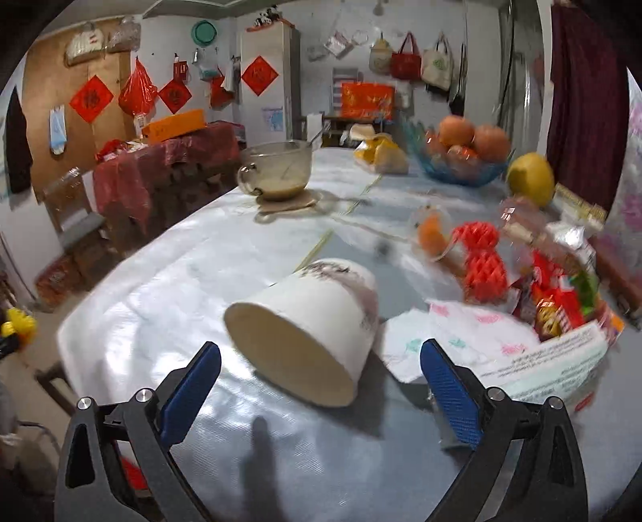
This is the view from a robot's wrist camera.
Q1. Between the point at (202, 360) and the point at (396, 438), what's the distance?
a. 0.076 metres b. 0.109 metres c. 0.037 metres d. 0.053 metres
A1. b.

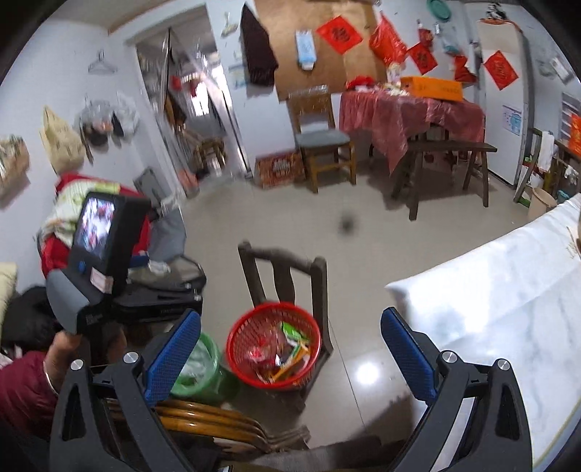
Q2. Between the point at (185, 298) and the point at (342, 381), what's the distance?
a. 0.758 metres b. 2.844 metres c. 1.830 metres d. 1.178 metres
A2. a.

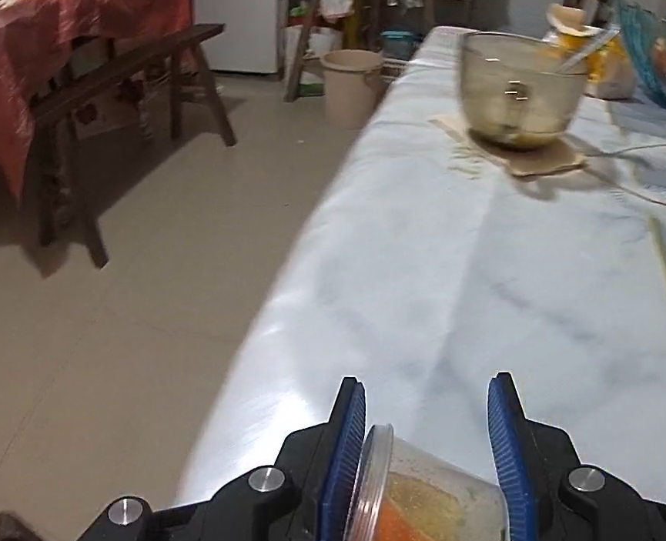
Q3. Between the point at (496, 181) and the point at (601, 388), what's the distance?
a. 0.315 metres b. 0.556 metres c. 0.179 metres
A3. c.

